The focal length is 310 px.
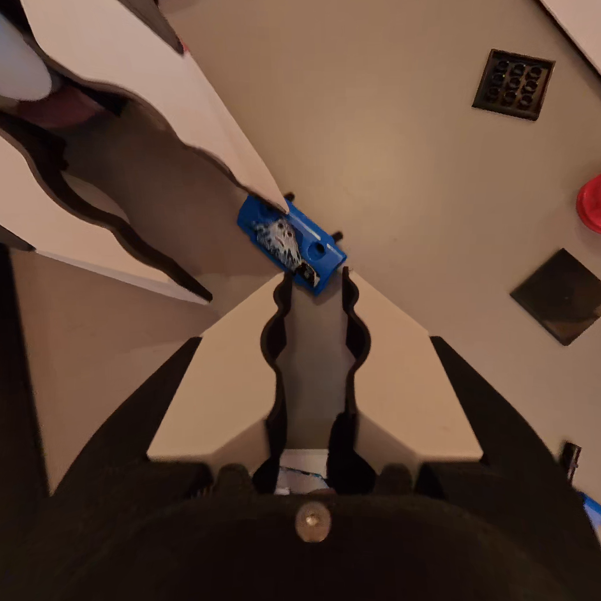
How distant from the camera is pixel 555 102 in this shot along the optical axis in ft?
0.497

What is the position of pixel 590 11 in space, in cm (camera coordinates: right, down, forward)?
(14.7, -14.5, 15.2)

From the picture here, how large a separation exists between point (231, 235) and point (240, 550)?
0.476 ft

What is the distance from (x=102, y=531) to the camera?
0.053m

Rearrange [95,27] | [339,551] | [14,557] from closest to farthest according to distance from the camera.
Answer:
[339,551] → [95,27] → [14,557]

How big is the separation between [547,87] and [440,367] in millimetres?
165

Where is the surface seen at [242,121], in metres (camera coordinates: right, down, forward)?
(-0.031, -0.100, 0.179)

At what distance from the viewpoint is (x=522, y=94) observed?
15.5 centimetres

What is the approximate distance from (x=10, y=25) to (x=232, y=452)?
14.2 cm

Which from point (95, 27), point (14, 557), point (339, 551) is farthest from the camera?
point (14, 557)

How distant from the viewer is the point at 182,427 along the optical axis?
0.069 m

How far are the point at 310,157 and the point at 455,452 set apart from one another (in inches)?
6.06

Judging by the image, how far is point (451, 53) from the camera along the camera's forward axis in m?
0.165

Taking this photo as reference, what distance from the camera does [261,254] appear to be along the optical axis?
165 millimetres

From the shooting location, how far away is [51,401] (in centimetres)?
17.1

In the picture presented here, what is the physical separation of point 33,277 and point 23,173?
0.102 m

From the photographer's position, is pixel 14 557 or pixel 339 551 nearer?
pixel 339 551

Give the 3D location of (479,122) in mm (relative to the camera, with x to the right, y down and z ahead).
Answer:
(92, -91, 157)

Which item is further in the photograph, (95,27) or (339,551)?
(95,27)

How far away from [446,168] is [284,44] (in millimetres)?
117

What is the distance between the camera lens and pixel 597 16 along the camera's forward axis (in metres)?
0.151

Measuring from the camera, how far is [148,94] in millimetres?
107
